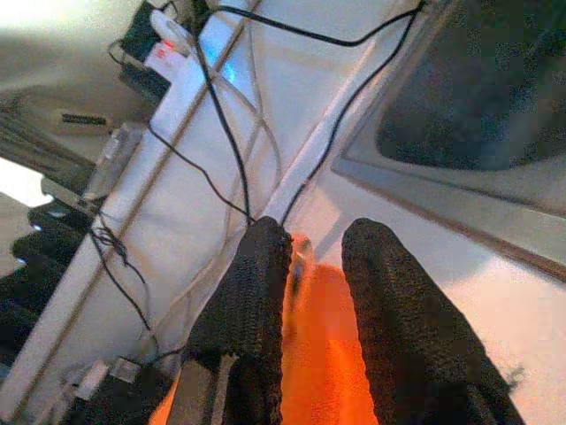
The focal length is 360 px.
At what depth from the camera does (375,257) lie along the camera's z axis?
77 mm

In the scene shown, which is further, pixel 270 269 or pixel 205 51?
pixel 205 51

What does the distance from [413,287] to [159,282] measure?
22.86 inches

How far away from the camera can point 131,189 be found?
0.533 metres

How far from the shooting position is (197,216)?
567 mm

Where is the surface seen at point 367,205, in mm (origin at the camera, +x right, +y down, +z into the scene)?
(77, -12, 330)

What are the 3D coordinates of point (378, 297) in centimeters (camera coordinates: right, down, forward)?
(1.9, 1.6, 7.3)

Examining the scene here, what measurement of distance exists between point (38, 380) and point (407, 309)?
778 millimetres

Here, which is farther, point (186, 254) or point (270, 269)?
point (186, 254)

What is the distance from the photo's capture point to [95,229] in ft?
1.761

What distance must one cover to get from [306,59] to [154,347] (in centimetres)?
53.1

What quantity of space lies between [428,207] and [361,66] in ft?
1.218

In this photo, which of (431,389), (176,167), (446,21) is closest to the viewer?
(431,389)

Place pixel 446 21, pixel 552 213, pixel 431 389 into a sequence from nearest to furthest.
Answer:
pixel 431 389 < pixel 552 213 < pixel 446 21

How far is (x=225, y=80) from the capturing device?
19.80 inches

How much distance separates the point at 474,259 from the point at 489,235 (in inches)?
0.53

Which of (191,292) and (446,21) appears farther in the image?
(191,292)

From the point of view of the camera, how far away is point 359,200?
0.353 m

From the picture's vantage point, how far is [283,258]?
91 millimetres

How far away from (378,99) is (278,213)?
0.225 meters

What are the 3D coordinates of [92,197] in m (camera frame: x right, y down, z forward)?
(-0.269, -0.031, 0.499)

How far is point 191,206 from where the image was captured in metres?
0.562

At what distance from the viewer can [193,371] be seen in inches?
2.35
